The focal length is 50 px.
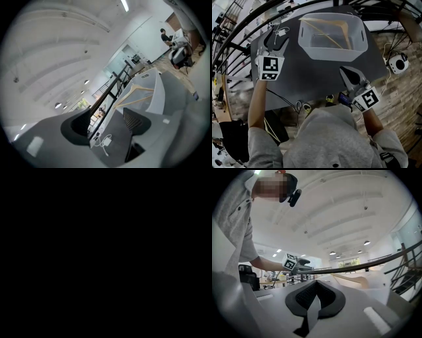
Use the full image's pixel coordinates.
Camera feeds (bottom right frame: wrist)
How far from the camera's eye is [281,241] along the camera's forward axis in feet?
7.519

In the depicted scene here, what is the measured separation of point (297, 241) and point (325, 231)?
7.228ft

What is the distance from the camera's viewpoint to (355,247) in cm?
537.2

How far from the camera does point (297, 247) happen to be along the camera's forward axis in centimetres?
319.1

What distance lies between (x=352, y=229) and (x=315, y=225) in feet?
9.746

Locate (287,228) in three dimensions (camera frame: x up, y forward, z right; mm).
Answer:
(1735, 2603, -1878)

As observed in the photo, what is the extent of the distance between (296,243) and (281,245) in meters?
1.051

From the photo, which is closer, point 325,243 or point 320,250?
point 325,243

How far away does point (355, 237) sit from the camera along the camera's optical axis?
384.2 cm

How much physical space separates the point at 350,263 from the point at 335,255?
2.543 m

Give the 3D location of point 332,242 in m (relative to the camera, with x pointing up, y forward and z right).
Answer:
(1.402, 4.804, 1.586)

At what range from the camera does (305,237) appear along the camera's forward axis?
12.907ft

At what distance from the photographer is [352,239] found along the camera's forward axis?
13.855ft

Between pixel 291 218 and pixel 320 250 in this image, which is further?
pixel 320 250

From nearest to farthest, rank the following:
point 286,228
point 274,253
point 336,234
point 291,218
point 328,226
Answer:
point 291,218, point 286,228, point 328,226, point 336,234, point 274,253

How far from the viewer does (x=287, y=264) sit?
23.4cm

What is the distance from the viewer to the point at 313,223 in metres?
2.751
